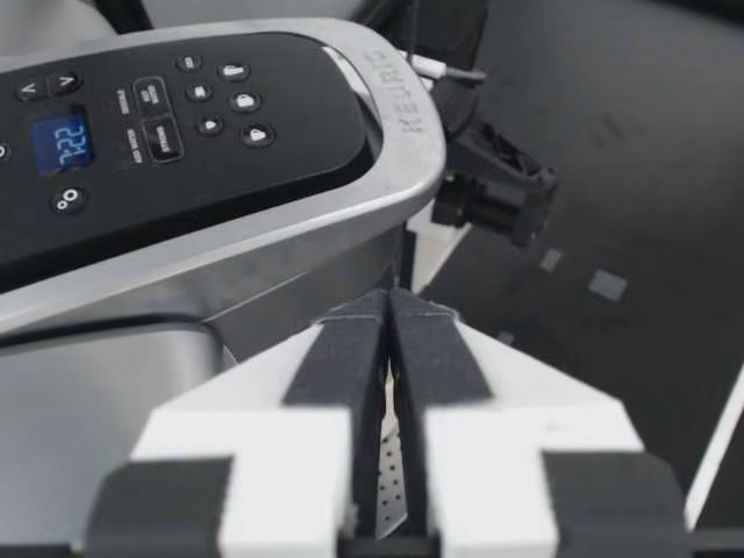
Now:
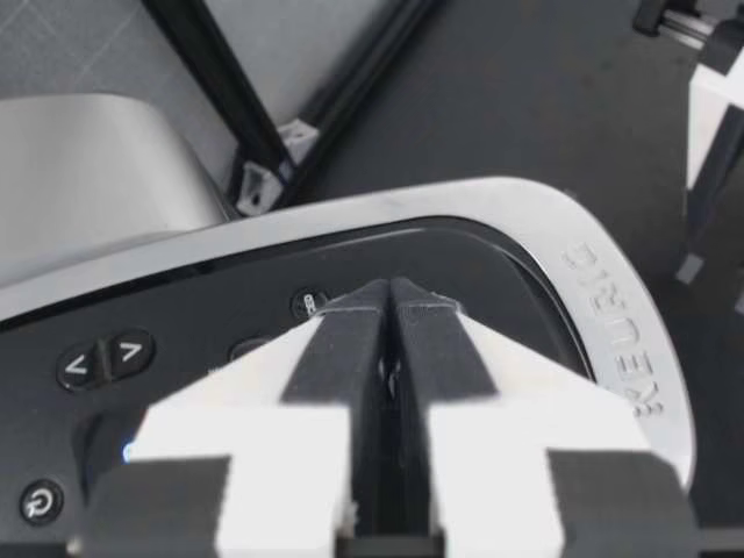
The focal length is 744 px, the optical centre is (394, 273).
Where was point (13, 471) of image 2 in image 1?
out of view
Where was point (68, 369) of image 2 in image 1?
[23, 90]
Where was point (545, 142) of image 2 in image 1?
hidden
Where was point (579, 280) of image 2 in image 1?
[372, 66]
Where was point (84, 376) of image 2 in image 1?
[34, 93]
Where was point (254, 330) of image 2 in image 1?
[151, 74]
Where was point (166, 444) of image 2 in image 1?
on the gripper
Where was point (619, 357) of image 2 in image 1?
[395, 102]
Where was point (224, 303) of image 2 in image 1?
[133, 62]
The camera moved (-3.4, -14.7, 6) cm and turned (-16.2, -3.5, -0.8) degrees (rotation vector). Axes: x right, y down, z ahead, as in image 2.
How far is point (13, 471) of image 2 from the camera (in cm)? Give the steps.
In image 1: out of view, so can't triangulate
Estimated depth ≈ 15.3 cm
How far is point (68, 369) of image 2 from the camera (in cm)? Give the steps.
In image 1: (23, 90)
Lens distortion: small
With the camera's turn undone = (23, 90) rotated by (16.2, 3.5, 0.8) degrees = (42, -153)
Parallax in y = -153 - 369 = -522 px
Pixels from centre = -153 - 273 = -426 px
Depth = (focal length × move down - pixels from centre × move ahead) / parallax = (744 × (-14.7) - (-426) × 6) / (-522) = (-10936.8 - (-2556)) / (-522) = -8380.8 / (-522) = 16.1 cm
